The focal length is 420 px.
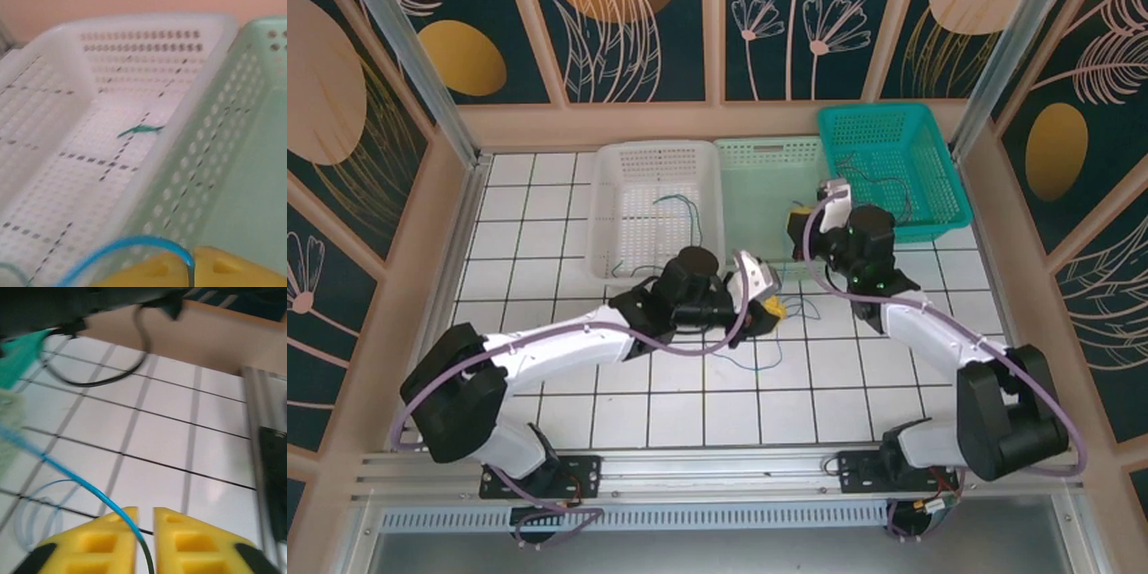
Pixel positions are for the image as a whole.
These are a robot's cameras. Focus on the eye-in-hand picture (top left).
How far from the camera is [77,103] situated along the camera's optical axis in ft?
1.749

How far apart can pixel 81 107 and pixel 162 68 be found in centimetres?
13.2

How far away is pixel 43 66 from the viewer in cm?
50.4

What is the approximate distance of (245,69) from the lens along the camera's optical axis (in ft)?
1.255

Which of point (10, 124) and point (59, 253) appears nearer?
point (59, 253)

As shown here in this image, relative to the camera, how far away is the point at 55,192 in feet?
1.503

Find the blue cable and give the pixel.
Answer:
[109,250]

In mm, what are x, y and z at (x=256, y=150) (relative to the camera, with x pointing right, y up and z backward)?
(105, -7, -382)

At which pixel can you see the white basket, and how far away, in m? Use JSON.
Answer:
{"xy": [3, 146], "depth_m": 0.479}

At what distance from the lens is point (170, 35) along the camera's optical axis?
1.379 feet

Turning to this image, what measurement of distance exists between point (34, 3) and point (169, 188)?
536mm

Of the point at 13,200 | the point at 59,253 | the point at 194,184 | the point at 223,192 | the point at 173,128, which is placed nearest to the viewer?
the point at 173,128

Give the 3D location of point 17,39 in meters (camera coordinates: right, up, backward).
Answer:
(-0.249, 0.208, -0.840)

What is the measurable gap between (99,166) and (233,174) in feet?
0.503

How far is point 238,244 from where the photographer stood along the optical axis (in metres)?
0.327

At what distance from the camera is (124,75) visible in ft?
1.636

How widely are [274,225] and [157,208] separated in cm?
9.9

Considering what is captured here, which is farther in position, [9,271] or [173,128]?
[9,271]

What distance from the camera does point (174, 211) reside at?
315mm
